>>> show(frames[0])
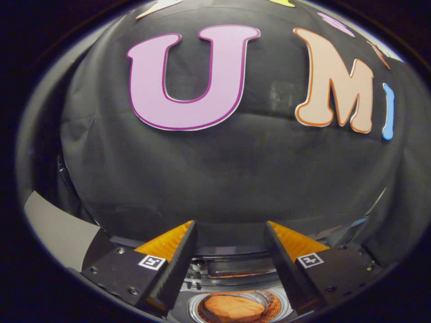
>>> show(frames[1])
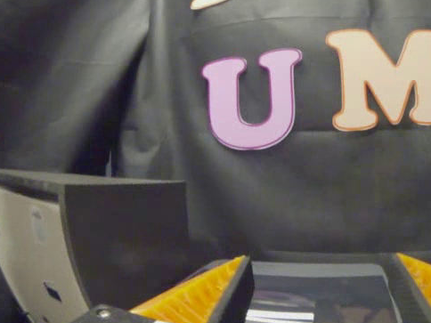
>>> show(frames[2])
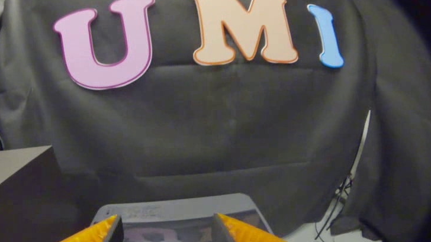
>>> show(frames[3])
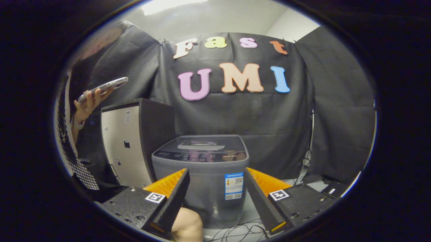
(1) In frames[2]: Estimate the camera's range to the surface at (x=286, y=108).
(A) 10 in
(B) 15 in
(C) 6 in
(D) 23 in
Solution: (D) 23 in
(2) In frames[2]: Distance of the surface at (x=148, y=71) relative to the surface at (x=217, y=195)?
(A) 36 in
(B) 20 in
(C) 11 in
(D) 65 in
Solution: (B) 20 in
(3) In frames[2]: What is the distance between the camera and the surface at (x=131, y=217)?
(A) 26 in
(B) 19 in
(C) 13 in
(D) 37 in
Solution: (C) 13 in
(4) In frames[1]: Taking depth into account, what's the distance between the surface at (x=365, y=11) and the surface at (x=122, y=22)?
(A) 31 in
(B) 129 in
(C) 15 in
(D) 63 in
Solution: (A) 31 in
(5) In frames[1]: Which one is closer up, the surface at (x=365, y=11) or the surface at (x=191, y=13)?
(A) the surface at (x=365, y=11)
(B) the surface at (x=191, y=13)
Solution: (A) the surface at (x=365, y=11)
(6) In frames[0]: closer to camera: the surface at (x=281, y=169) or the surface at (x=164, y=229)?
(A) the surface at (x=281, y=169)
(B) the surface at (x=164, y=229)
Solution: (A) the surface at (x=281, y=169)
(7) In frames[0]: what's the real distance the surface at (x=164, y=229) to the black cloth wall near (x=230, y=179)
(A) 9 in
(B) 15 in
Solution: (B) 15 in
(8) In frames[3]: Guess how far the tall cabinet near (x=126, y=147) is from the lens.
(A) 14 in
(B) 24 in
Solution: (A) 14 in
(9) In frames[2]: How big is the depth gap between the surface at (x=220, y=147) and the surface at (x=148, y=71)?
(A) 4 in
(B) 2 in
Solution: (A) 4 in
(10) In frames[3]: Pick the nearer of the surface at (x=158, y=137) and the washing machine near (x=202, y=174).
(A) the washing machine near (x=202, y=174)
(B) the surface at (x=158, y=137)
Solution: (A) the washing machine near (x=202, y=174)
